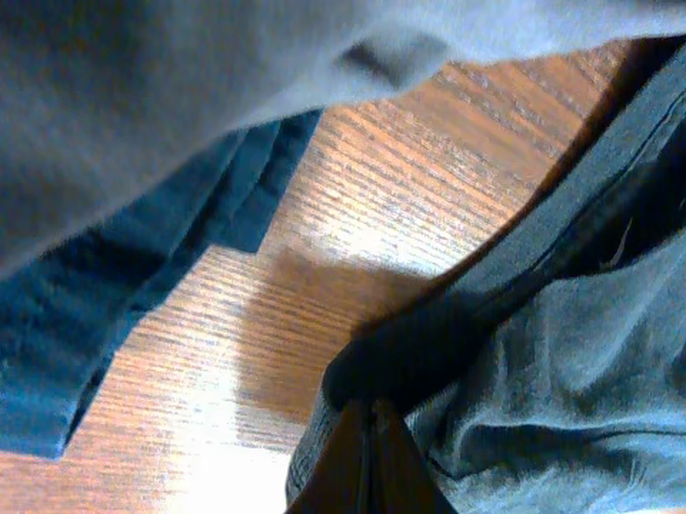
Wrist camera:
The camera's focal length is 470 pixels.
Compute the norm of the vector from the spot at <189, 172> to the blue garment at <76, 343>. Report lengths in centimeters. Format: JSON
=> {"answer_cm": 3.3}
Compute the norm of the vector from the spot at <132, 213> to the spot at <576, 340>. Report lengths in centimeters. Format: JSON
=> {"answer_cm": 13.2}
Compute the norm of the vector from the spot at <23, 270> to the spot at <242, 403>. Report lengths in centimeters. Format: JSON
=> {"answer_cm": 6.9}
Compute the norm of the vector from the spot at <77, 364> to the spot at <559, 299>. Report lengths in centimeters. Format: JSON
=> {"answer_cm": 12.5}
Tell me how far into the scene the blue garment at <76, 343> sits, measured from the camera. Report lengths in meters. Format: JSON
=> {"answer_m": 0.076}
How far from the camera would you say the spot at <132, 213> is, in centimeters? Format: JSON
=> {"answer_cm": 7.6}
